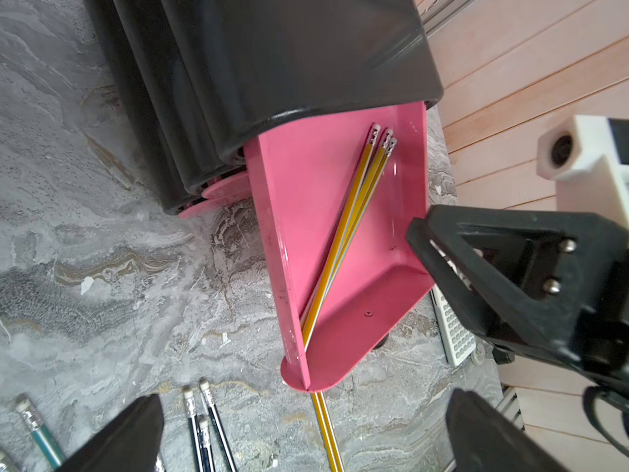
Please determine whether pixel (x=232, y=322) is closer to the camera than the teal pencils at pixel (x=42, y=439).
no
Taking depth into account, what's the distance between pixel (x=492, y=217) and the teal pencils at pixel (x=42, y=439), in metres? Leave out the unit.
0.300
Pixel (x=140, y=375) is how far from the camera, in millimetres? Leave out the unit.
235
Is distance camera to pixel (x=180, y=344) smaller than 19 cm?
no
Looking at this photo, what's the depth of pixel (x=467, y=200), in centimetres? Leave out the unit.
65.6
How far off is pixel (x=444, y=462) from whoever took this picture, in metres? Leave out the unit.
0.451
